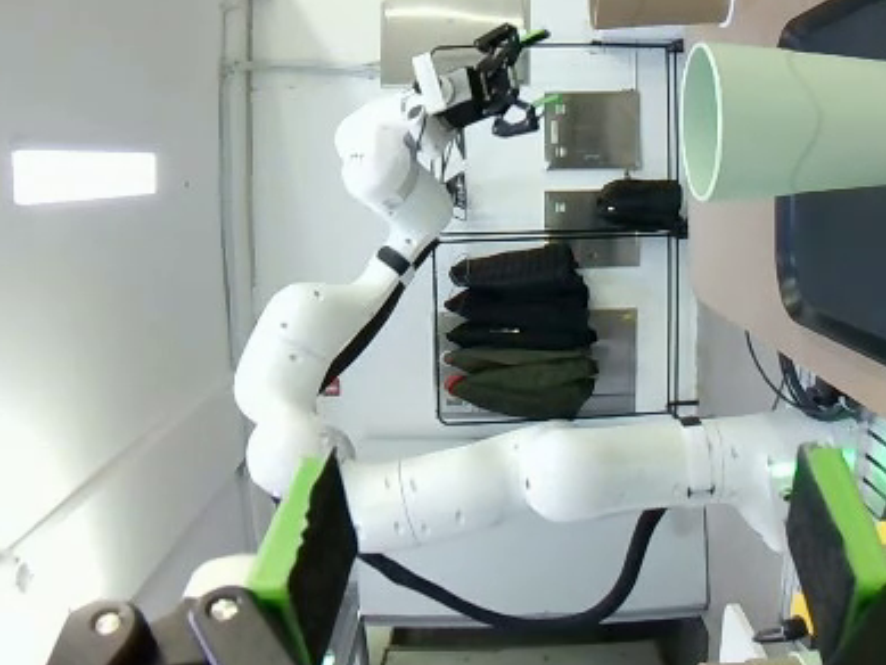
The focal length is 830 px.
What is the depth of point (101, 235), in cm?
285.5
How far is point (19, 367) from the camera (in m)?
2.211
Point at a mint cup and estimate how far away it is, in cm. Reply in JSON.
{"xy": [780, 121], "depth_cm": 39.8}
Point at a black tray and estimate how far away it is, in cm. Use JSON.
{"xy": [880, 267], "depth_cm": 55.2}
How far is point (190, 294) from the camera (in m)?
3.736
